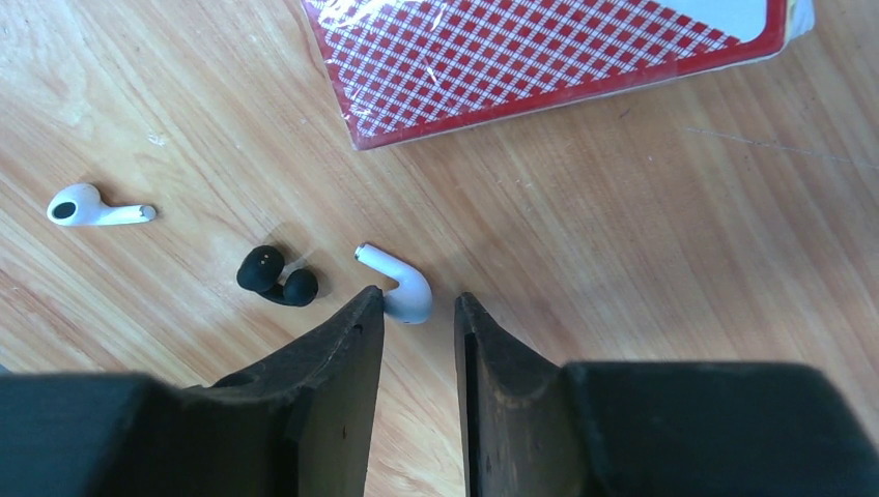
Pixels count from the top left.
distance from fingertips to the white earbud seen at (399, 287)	0.7 centimetres
